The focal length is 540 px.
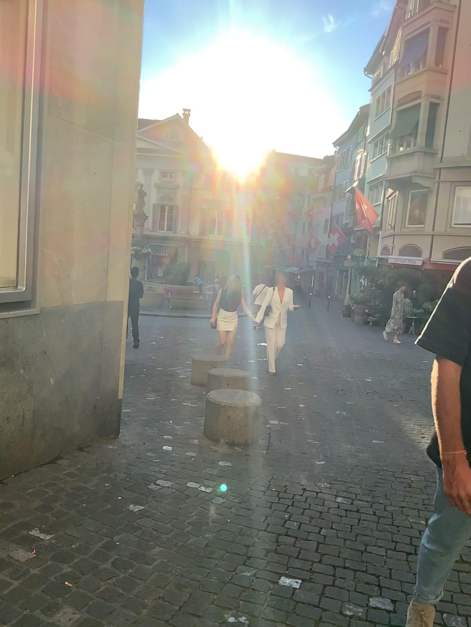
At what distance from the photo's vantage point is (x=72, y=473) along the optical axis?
11.1 feet

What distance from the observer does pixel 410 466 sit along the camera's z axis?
4249mm

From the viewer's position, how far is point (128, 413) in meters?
4.84

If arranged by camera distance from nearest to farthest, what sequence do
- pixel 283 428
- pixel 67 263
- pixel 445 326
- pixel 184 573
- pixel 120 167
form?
pixel 445 326, pixel 184 573, pixel 67 263, pixel 120 167, pixel 283 428

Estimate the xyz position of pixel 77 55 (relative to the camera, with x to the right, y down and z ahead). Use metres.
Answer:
(-1.02, -1.67, 3.47)

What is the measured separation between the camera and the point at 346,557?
277cm

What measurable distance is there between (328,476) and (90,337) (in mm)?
2019

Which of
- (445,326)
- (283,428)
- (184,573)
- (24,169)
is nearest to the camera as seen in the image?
(445,326)

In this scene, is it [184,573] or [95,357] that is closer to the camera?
[184,573]

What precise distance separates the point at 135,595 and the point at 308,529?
45.1 inches

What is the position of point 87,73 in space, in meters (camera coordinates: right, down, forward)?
(-0.98, -1.59, 3.57)

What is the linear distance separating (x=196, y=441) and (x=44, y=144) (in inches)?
97.6

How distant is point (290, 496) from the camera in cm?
350

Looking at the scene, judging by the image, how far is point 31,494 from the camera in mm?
3028

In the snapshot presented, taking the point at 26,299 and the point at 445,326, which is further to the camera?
the point at 26,299

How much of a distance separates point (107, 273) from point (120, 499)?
1.74m

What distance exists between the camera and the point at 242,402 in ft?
15.1

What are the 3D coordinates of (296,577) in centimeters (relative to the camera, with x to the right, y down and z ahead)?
(28, 123, 253)

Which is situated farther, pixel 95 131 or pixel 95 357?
pixel 95 357

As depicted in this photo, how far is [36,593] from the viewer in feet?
7.11

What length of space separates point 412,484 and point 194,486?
1.59 meters

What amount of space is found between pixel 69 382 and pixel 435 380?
277 centimetres

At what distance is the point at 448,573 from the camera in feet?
8.01
